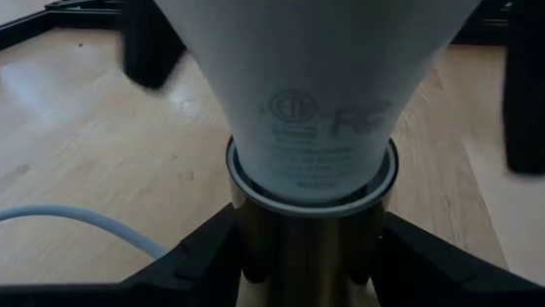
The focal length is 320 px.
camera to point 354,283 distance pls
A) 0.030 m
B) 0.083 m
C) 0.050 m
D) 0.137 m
B)
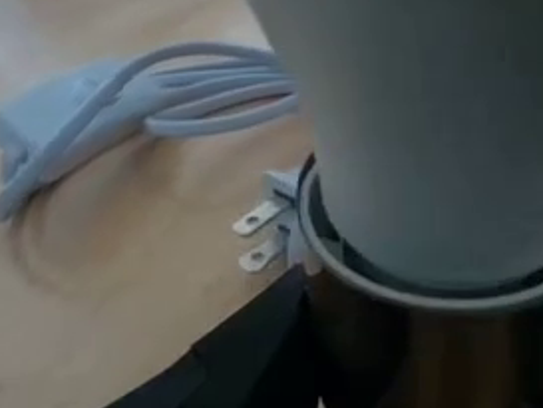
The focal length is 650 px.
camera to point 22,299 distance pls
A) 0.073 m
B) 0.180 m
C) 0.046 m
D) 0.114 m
B)
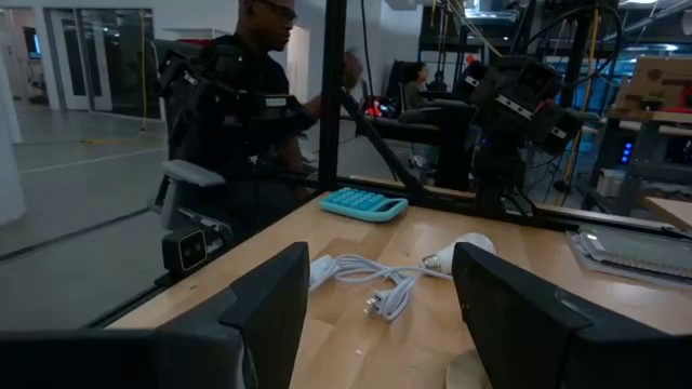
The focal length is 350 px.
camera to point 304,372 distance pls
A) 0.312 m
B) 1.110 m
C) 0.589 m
A)
